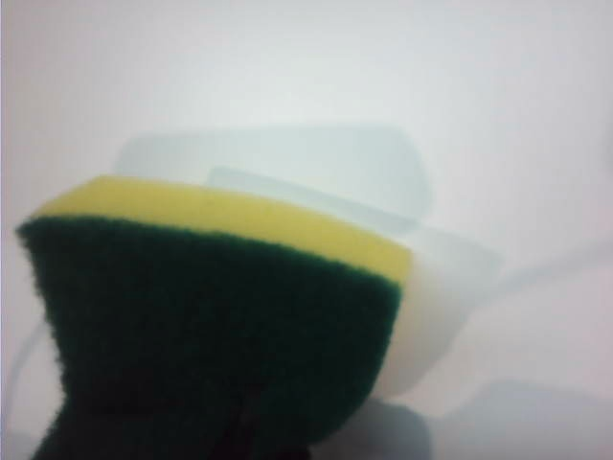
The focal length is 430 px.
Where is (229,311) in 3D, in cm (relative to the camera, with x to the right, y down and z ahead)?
(-1.7, 1.7, 8.8)

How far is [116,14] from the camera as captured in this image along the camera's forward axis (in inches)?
4.95

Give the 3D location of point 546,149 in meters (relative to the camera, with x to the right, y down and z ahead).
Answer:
(0.046, -0.016, 0.086)

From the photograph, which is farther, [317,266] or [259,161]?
[259,161]

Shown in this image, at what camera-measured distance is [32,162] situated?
13.6 centimetres

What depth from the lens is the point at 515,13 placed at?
8.9cm

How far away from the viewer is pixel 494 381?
0.088m

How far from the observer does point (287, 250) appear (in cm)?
8.5

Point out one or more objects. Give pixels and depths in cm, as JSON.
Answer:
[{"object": "sponge", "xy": [221, 316], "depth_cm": 8.9}]

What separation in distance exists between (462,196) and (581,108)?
2.7 cm

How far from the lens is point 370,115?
0.099 metres

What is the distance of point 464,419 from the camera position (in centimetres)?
9.0

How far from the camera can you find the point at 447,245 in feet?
0.301

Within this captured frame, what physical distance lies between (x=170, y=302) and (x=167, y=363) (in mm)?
14

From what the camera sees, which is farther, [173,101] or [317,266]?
[173,101]

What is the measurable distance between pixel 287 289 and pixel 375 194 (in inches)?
1.18
